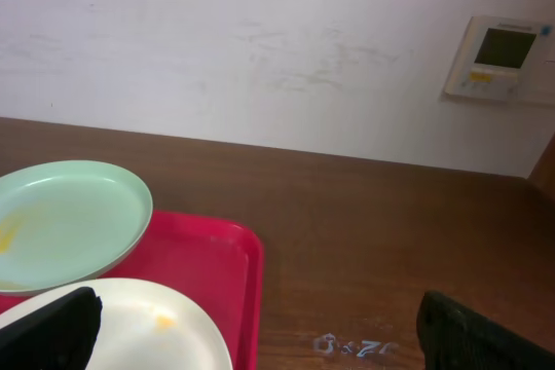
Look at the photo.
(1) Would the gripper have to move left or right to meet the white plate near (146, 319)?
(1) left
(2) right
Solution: (1) left
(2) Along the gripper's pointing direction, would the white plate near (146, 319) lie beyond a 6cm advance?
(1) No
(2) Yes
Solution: (2) Yes
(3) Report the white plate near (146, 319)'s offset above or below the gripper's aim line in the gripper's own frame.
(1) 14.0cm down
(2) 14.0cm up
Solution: (1) 14.0cm down
